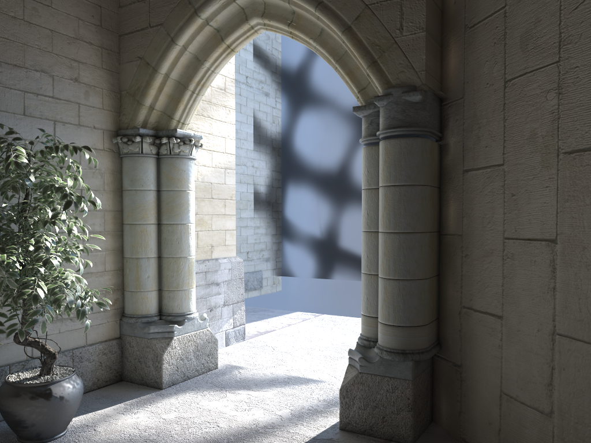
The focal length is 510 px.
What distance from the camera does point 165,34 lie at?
328cm

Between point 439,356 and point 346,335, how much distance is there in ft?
7.39

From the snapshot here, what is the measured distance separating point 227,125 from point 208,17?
4.65 ft

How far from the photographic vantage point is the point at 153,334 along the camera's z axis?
3.43 meters

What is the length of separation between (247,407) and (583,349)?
6.23 ft

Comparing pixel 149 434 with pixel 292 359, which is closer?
pixel 149 434

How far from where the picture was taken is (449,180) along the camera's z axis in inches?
104

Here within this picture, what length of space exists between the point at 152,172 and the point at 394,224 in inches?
70.9

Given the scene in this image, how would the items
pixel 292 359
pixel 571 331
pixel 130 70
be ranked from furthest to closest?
pixel 292 359 → pixel 130 70 → pixel 571 331

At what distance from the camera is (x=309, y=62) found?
486 centimetres

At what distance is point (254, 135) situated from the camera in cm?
521

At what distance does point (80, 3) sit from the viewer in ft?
10.6

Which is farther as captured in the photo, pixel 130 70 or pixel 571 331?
pixel 130 70

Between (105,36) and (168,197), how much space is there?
1.14m

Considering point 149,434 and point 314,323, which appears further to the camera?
point 314,323

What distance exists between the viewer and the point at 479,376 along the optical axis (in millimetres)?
2416

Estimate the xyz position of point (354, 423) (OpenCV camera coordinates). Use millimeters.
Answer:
(310, 935, 2679)

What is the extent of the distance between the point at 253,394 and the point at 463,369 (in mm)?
1376

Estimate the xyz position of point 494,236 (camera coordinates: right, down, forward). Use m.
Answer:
(0.89, -0.04, 2.30)

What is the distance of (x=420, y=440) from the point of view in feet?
8.48

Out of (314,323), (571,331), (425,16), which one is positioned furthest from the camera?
(314,323)

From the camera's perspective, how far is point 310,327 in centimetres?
539

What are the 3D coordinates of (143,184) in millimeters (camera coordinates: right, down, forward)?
(-1029, -413, 3460)
